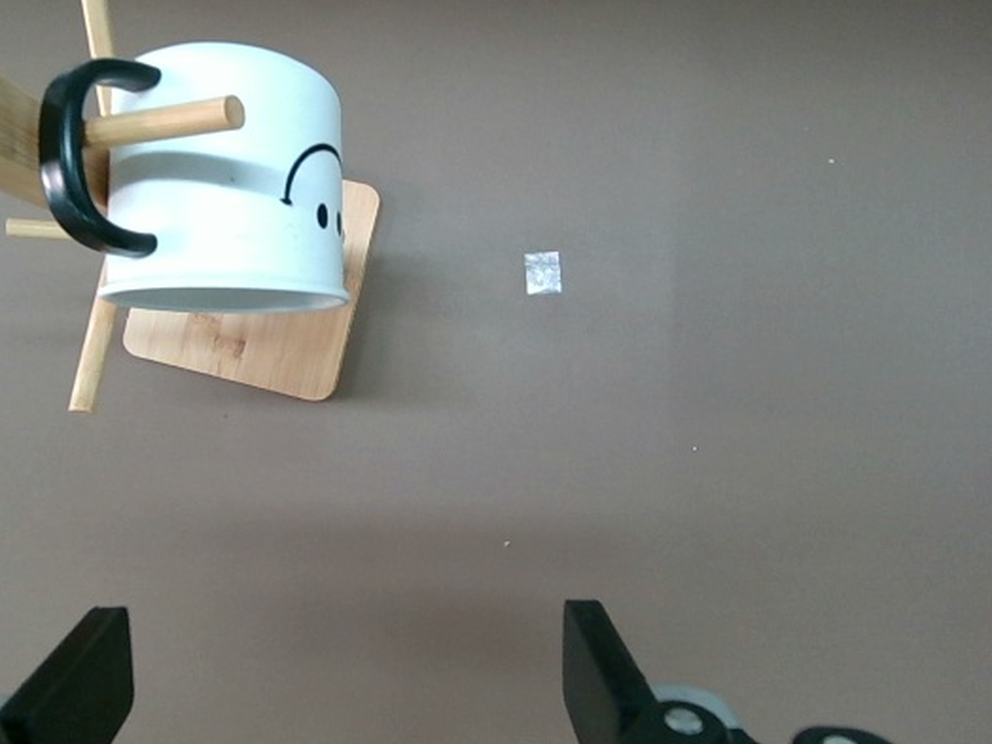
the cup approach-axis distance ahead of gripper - 0.090m
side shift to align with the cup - 0.049m to the left
